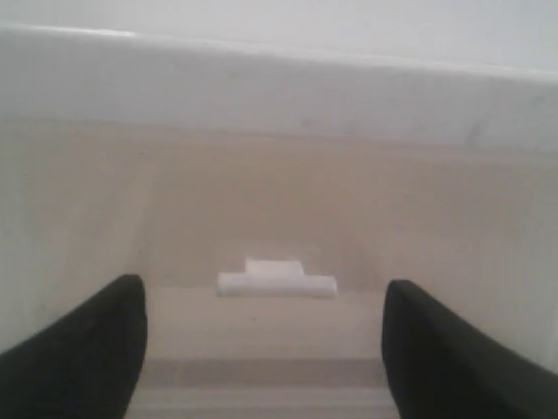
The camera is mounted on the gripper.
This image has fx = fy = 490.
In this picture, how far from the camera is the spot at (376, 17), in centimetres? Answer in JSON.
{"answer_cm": 33.8}
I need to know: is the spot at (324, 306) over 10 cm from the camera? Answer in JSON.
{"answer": true}
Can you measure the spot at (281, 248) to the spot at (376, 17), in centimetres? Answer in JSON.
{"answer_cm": 25.8}
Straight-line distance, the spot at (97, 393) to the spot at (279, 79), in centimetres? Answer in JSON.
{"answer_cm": 7.2}
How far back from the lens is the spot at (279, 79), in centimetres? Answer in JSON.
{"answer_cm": 11.0}
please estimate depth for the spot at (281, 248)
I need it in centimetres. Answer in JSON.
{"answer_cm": 13.4}
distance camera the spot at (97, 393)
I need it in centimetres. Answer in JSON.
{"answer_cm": 8.1}
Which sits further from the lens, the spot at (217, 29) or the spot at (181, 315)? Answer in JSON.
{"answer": "spot at (217, 29)"}
